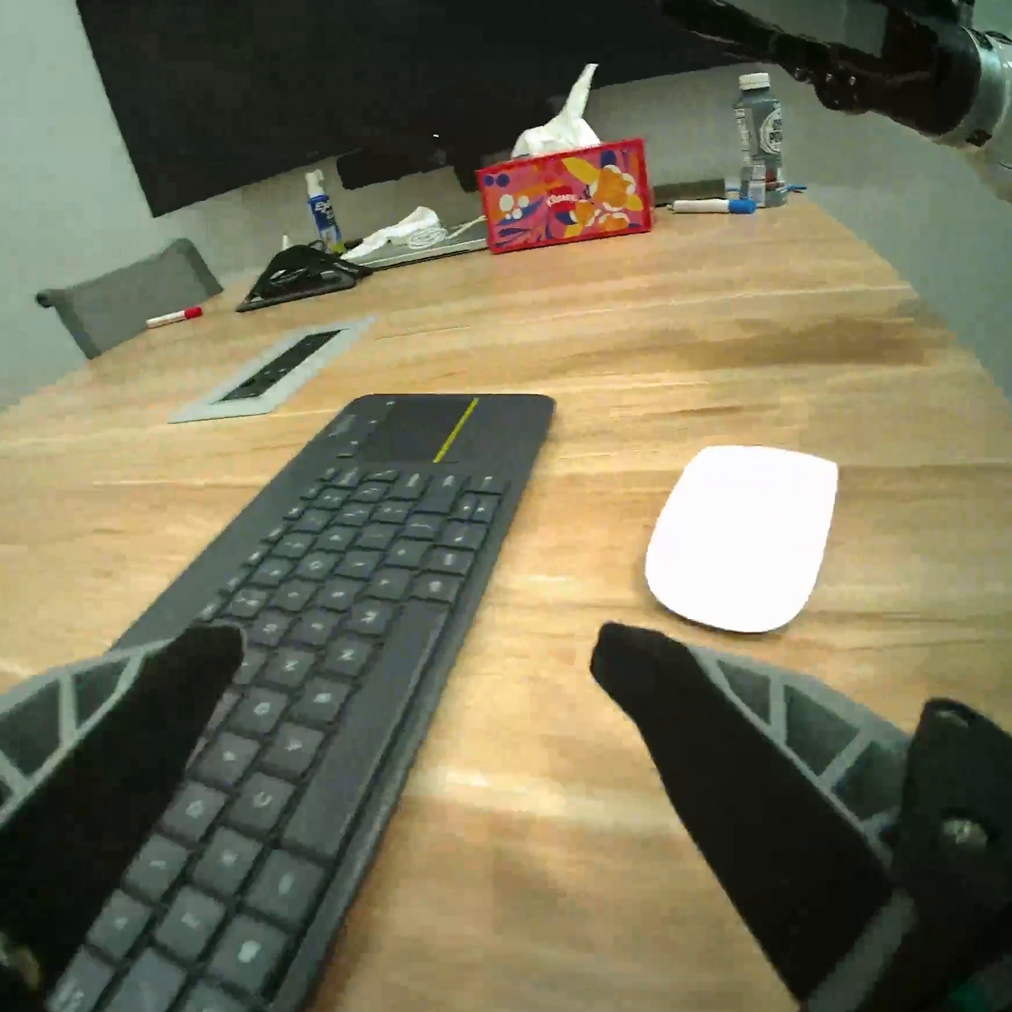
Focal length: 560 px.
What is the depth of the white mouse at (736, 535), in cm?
20.1
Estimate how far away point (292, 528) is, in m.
0.263
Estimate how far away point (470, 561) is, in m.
0.221
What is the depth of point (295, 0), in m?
1.005
